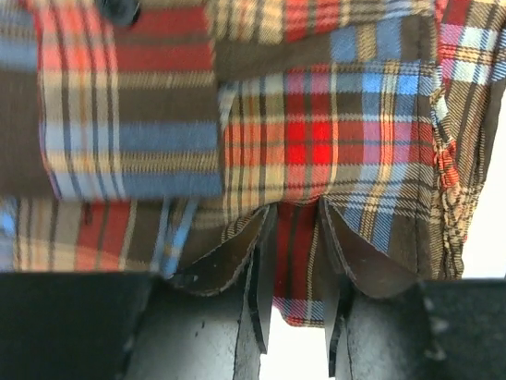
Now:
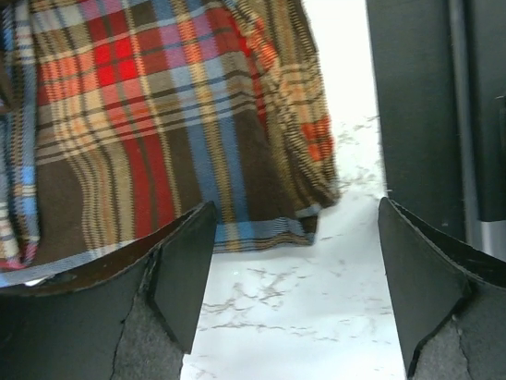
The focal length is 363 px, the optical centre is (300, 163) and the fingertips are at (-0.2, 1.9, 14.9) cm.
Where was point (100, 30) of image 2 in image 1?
[297, 106]
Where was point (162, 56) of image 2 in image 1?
[360, 151]
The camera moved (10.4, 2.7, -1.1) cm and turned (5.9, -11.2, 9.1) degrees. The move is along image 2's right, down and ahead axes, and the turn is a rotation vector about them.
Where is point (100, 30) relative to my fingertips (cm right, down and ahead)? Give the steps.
In image 1: (297, 106)
Lens distortion: small
Corrected for the turn = (297, 106) rotated by (-5.9, 11.2, -9.1) degrees = (362, 139)
Shift in x = 362 − 100 = 262 px
Pixels from centre = 362 − 300 = 62 px
Depth = (focal length × move right − pixels from centre × move ahead) / shift = (363 × 10.4 − 62 × (-1.1)) / 262 = (3775.2 − (-68.2)) / 262 = 3843.4 / 262 = 14.7 cm
Right of the camera = (x − centre x) × depth / focal length = (100 − 300) × 14.7 / 363 = -8.1 cm
Down from the camera = (y − centre y) × depth / focal length = (30 − 163) × 14.7 / 363 = -5.4 cm
Offset = (right, down, depth) − fingertips = (-8.1, -5.4, 14.7) − (-0.2, 1.9, 14.9) = (-7.9, -7.3, -0.2) cm
If I closed now, would that point be between the fingertips? no
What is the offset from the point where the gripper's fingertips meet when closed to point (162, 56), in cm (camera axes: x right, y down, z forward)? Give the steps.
In image 1: (360, 151)
Lens distortion: small
Corrected for the turn = (360, 151) rotated by (-5.9, 11.2, -9.1) degrees = (436, 173)
Shift in x = 436 − 162 = 274 px
Pixels from centre = 436 − 300 = 136 px
Depth = (focal length × move right − pixels from centre × move ahead) / shift = (363 × 10.4 − 136 × (-1.1)) / 274 = (3775.2 − (-149.6)) / 274 = 3924.8 / 274 = 14.3 cm
Right of the camera = (x − centre x) × depth / focal length = (162 − 300) × 14.3 / 363 = -5.4 cm
Down from the camera = (y − centre y) × depth / focal length = (56 − 163) × 14.3 / 363 = -4.2 cm
Offset = (right, down, depth) − fingertips = (-5.4, -4.2, 14.3) − (-0.2, 1.9, 14.9) = (-5.2, -6.1, -0.6) cm
If I closed now, would that point be between the fingertips? no
